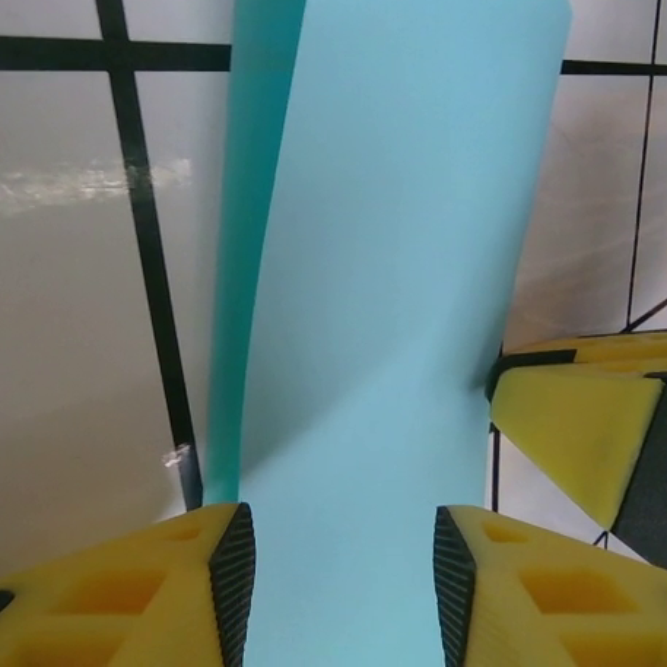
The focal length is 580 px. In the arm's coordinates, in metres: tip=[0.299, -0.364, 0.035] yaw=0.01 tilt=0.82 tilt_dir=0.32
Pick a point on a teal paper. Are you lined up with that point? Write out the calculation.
Teal paper: pixel (428, 72)
Going straight down, the gripper lands at: (252, 477)
Gap right in the picture ≈ 0.048 m
Gap up in the picture ≈ 0.079 m
Picture right, in the arm's axes = (cos(yaw), sin(yaw)) = (cos(0.01), sin(0.01)) = (1.000, 0.010)
Picture up, in the arm's axes = (-sin(yaw), cos(yaw)) = (-0.010, 1.000)
Move = gap right × picture right + gap up × picture up = 0.048 × (1.000, 0.010) + 0.079 × (-0.010, 1.000) = (0.047, 0.079) m
Target = tip + move = (0.299, -0.364) + (0.047, 0.079) = (0.346, -0.285) m
Distance to move = √(0.047² + 0.079²) = 0.092 m
Lined up (within 0.02 m)? 0.092 ≥ 0.02, so no
